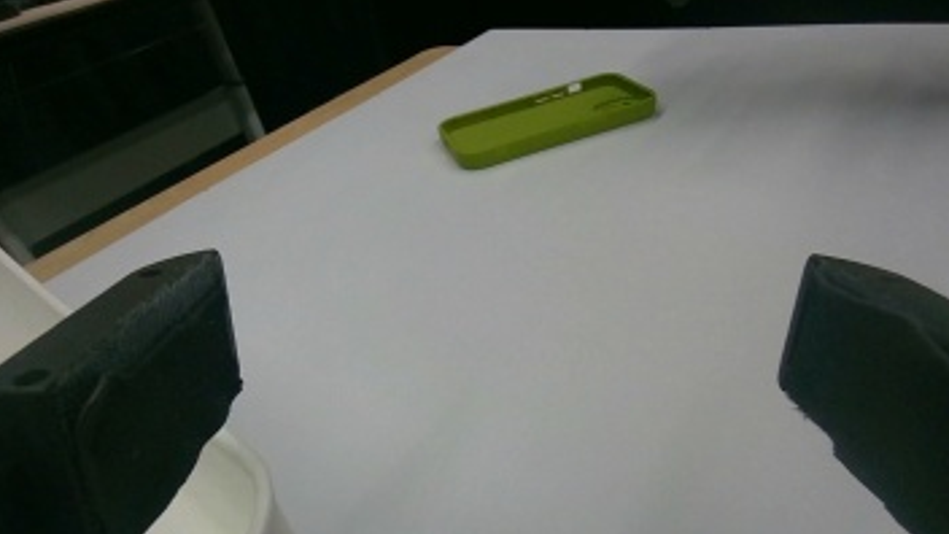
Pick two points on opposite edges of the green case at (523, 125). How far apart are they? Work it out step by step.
Actual span ≈ 15.7 cm
Opposite edges: (449, 147), (651, 89)
Apparent span = √((651 - 449)² + (147 - 89)²) = 210 px
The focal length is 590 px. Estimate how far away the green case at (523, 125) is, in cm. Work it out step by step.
Distance = focal length × actual span / apparent span = 590 × 15.7 / 210 = 44.1 cm
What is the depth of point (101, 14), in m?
1.034
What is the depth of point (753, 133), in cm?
38.1
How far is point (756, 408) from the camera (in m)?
0.213
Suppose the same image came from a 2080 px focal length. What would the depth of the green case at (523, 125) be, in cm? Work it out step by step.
Distance = focal length × actual span / apparent span = 2080 × 15.7 / 210 = 155.5 cm
